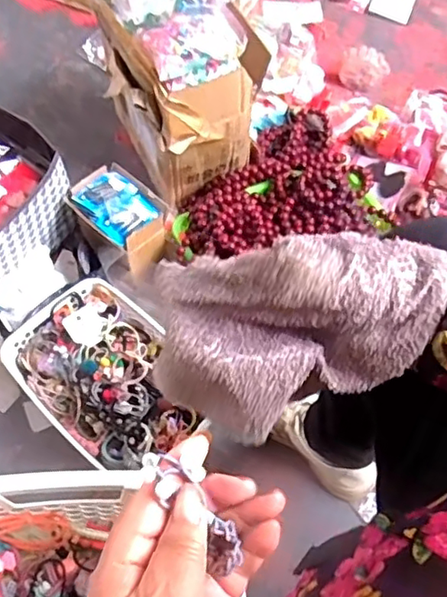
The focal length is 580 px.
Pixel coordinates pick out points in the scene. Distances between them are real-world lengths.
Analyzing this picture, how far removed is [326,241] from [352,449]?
449 mm

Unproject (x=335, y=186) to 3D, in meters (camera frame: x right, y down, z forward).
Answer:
(0.177, -0.174, 0.956)

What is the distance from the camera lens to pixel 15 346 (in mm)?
829

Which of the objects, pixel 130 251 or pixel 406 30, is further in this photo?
pixel 406 30

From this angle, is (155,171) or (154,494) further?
(155,171)

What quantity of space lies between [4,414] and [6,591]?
1.824 feet

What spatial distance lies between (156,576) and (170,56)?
2.477ft

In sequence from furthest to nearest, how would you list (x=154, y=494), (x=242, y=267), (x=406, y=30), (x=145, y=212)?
(x=406, y=30)
(x=145, y=212)
(x=242, y=267)
(x=154, y=494)

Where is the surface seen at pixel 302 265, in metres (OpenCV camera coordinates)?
(0.039, -0.015, 0.288)

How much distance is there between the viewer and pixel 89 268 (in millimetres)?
916

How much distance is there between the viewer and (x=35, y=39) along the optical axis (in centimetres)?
133.1

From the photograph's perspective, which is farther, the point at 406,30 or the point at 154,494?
the point at 406,30

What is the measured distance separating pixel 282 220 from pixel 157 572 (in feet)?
2.44

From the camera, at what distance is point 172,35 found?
84.8cm

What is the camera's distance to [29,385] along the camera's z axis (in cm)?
79.6

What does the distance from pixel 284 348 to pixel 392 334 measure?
6.4 centimetres

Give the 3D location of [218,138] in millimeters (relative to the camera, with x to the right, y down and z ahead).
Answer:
(-10, -246, 940)

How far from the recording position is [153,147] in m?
1.02

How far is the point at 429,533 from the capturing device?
267 millimetres

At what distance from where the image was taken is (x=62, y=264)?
0.99 meters

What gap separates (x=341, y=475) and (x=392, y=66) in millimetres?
890

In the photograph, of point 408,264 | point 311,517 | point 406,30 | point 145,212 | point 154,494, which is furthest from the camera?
point 406,30

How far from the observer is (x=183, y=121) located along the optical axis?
34.32 inches
